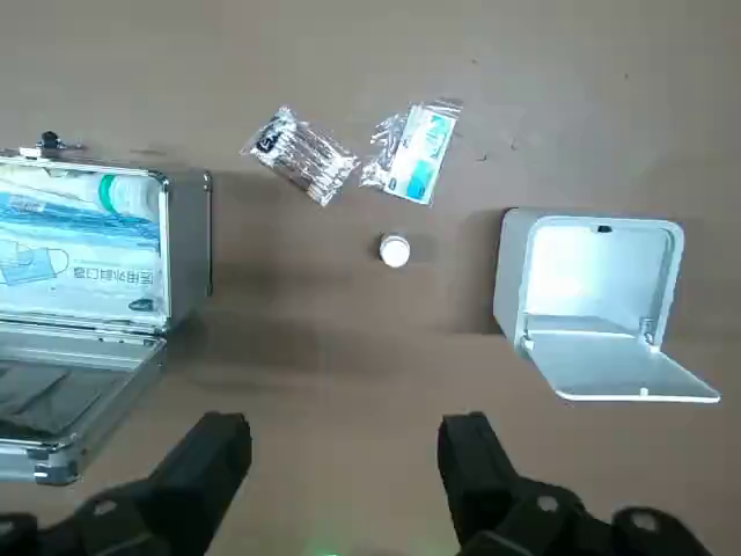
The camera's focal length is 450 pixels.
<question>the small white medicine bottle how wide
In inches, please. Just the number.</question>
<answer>1.3</answer>
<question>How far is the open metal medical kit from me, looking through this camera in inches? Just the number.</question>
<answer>19.6</answer>
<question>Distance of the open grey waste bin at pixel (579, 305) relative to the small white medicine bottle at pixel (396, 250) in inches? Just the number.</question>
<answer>9.6</answer>
